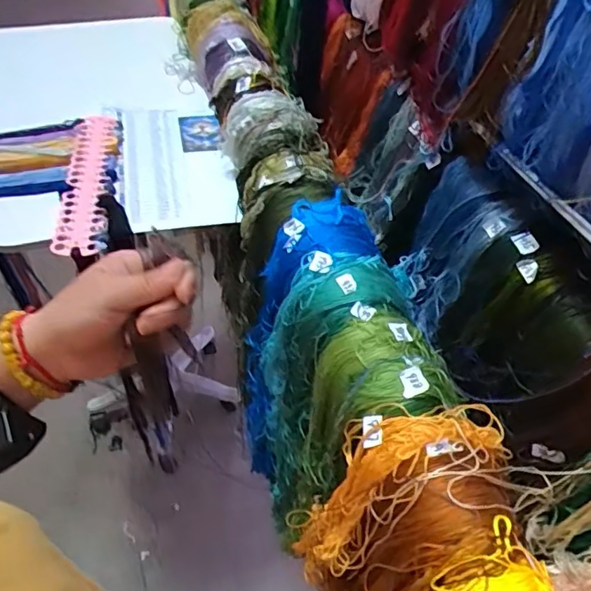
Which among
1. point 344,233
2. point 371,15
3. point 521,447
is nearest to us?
point 521,447

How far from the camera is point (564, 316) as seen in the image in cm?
46.7

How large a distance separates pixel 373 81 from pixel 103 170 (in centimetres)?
38.1

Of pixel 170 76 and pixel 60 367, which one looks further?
pixel 170 76

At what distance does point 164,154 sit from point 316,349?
16.91 inches

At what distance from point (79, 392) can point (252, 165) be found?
1.068m

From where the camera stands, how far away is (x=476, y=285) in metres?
0.563

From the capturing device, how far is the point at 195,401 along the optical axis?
148.5cm

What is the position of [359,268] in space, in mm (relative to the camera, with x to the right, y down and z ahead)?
(62, -26, 522)

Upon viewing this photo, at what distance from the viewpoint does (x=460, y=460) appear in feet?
1.299

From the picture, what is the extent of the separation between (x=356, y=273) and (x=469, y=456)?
197mm

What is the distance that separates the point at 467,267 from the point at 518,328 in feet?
0.317

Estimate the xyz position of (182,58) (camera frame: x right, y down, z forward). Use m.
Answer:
(-0.194, -0.406, 0.931)

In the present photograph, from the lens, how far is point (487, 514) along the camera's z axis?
1.240ft

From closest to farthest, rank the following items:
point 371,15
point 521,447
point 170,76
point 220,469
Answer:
1. point 521,447
2. point 371,15
3. point 170,76
4. point 220,469

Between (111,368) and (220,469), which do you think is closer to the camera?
(111,368)

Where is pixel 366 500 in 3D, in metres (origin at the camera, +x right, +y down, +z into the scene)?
(0.057, 0.164, 0.434)

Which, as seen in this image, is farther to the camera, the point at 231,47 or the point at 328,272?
the point at 231,47

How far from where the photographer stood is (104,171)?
0.742 metres

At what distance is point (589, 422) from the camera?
1.482ft

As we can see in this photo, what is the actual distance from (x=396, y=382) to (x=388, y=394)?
0.012 metres

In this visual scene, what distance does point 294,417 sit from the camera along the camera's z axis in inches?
25.06

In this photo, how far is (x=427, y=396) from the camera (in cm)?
43.8
